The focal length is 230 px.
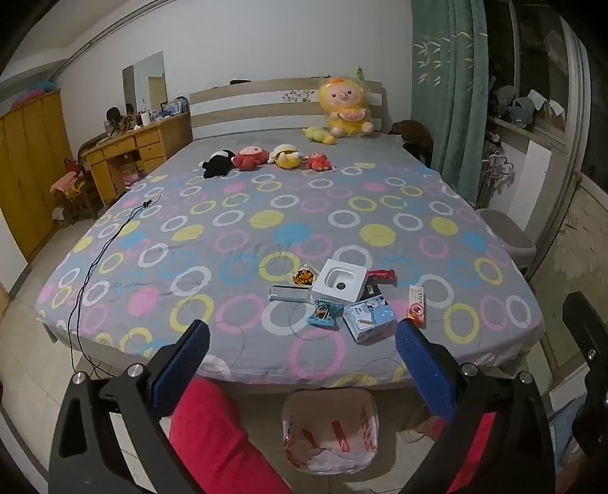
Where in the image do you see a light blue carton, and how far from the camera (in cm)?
(369, 318), 39.4 cm

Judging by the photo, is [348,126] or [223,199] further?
[348,126]

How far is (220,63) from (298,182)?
172.9 centimetres

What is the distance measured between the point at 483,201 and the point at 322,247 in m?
1.258

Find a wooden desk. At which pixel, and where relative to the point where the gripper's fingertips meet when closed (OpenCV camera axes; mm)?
(125, 152), offset (-1639, -997, 1423)

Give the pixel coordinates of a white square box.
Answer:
(339, 284)

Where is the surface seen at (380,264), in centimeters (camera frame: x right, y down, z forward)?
(19.9, 2.2, 56.5)

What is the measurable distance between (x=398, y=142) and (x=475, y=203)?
0.772 meters

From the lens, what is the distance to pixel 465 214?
2.413 feet

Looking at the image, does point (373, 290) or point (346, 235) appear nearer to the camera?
point (373, 290)

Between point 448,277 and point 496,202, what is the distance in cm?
107.5

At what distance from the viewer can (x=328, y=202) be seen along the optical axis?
2.680 ft

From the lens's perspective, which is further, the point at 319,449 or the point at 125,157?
the point at 125,157

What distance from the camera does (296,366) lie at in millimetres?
382

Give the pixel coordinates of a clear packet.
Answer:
[289, 293]

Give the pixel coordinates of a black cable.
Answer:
(103,251)

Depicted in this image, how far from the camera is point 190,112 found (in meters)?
1.761

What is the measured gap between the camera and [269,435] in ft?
1.948

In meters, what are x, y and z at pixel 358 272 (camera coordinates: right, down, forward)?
(0.119, 0.035, 0.477)

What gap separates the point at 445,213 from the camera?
745 mm

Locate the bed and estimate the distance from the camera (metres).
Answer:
(228, 236), 0.676 metres

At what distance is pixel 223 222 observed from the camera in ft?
2.426

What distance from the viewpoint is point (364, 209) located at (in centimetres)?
77.1
